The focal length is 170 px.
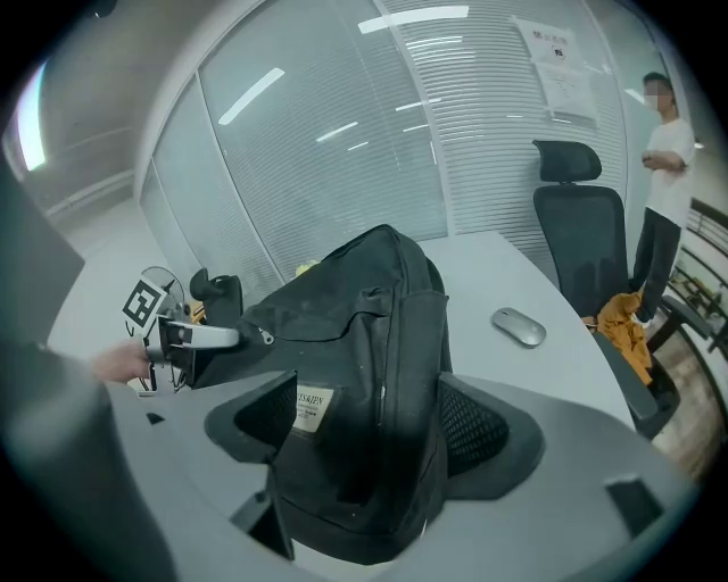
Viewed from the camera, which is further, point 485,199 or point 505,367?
point 485,199

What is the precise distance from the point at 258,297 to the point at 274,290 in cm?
24.6

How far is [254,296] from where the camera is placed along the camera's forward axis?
133.5cm

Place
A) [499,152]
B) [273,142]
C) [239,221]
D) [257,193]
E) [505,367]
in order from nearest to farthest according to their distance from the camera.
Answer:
[505,367] < [499,152] < [273,142] < [257,193] < [239,221]

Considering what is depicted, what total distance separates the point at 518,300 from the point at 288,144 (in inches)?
41.27

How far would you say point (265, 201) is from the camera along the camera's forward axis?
82.5 centimetres

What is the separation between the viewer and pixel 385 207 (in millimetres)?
720

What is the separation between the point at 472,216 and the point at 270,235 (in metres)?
1.087

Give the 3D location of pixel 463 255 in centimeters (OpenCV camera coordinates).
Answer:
(34.2, -11.5, 54.1)

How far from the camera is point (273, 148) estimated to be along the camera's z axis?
0.646m

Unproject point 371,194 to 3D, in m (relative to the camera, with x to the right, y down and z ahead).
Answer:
(0.029, -0.413, 0.702)

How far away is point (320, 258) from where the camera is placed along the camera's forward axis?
0.962 m

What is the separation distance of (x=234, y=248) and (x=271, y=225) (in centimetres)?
44.9

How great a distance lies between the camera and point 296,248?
96.0cm

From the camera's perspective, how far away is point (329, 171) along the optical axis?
67.8 cm

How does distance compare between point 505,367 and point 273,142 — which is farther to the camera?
point 273,142

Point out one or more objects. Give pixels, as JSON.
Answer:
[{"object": "person", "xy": [666, 148]}]

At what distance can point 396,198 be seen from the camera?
2.246 feet
